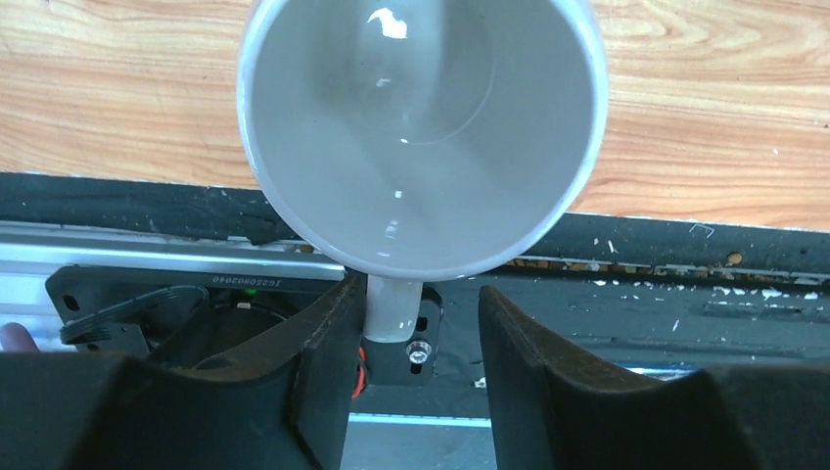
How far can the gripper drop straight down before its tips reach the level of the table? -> 59 mm
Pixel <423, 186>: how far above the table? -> 43 mm
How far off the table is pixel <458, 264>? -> 87 mm
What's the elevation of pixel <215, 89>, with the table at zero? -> 0 mm
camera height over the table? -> 174 mm
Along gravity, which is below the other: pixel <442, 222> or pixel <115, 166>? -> pixel <115, 166>
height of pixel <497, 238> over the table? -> 82 mm
